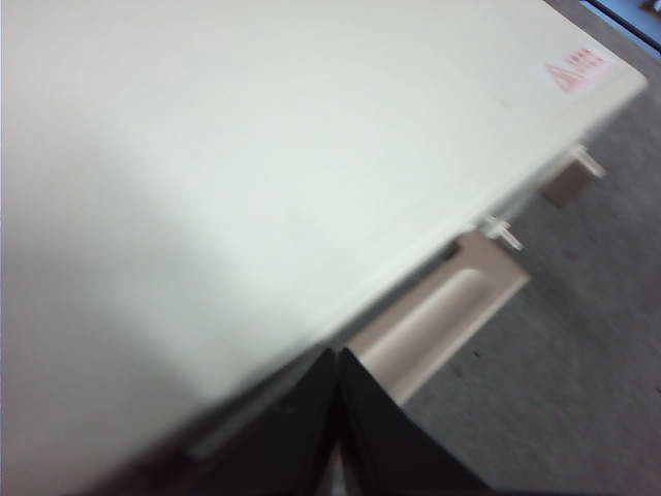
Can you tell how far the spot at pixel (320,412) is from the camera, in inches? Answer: 3.6in.
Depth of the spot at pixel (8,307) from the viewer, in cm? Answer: 11.3cm.
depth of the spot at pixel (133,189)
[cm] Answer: 13.3cm.
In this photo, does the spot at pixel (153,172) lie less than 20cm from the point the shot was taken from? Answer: Yep.
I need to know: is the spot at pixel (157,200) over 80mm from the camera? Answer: Yep.
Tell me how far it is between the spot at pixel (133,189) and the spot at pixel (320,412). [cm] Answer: 8.4cm.
